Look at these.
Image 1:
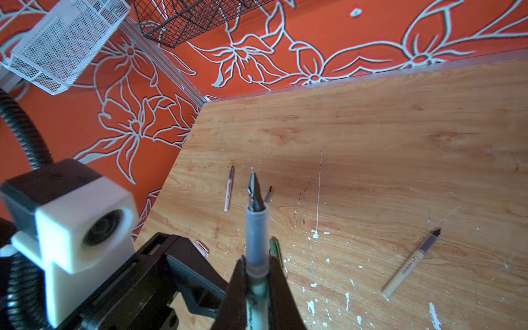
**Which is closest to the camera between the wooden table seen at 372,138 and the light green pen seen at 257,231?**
the light green pen

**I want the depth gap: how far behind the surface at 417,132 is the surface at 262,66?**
8.3 in

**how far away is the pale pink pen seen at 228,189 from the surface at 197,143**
10.7 in

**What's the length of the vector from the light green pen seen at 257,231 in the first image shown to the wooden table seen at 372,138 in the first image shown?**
15.5 in

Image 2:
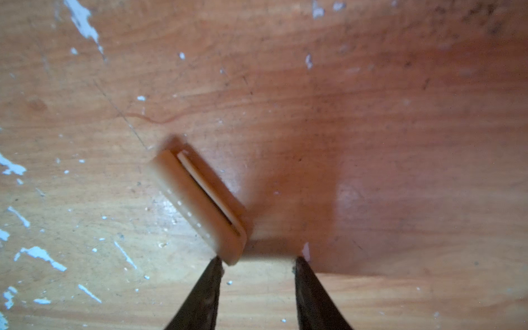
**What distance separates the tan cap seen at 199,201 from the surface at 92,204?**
2.7 in

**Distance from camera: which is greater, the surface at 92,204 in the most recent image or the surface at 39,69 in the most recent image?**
the surface at 92,204 in the most recent image

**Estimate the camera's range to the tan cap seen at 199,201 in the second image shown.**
3.2 in

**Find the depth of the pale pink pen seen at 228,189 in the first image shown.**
20.0 in

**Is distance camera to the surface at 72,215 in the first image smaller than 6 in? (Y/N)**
Y

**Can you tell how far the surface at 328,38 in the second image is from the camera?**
2.5 in

